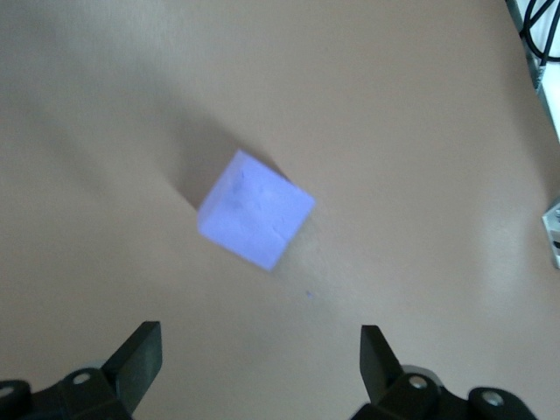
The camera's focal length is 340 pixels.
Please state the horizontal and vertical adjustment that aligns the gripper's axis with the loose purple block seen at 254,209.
0.9 centimetres to the left, 5.9 centimetres up
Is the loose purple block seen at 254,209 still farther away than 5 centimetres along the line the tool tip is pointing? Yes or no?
yes
